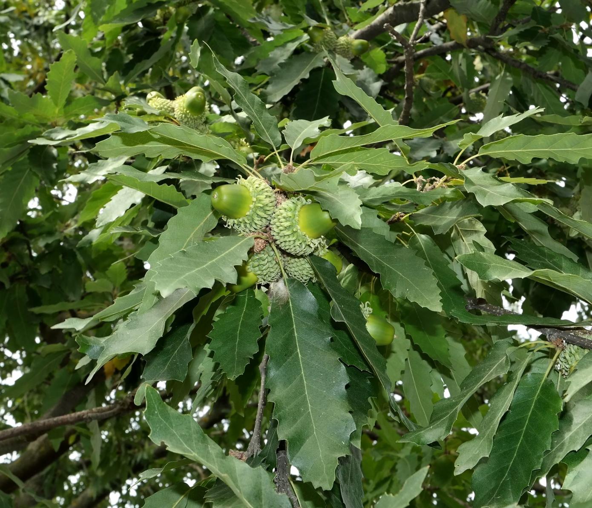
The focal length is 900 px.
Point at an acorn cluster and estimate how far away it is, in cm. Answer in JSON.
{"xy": [274, 231], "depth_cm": 47.9}
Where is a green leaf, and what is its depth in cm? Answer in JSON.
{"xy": [308, 387], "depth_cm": 44.8}
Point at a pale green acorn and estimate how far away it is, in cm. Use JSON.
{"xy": [300, 226], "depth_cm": 47.4}
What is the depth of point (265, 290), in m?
0.51
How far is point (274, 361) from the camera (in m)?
0.46
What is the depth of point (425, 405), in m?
0.56
